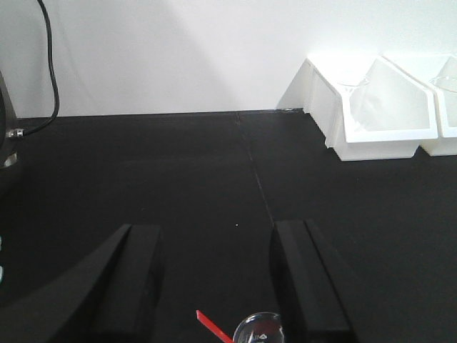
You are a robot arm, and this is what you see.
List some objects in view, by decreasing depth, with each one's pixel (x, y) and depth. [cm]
white plastic bin: [438, 72], 75.2 cm
clear glass cup: [349, 85], 73.0 cm
white plastic bin: [365, 107], 71.9 cm
clear glass cup: [260, 327], 30.2 cm
red stick: [203, 319], 25.3 cm

